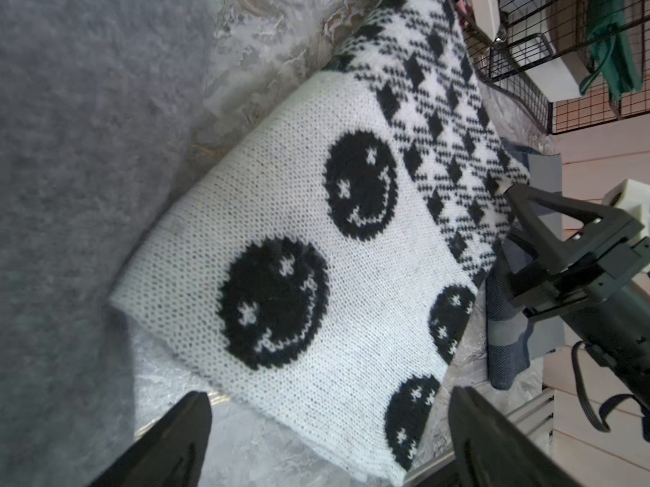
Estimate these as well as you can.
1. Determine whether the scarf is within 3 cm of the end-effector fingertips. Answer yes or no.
No
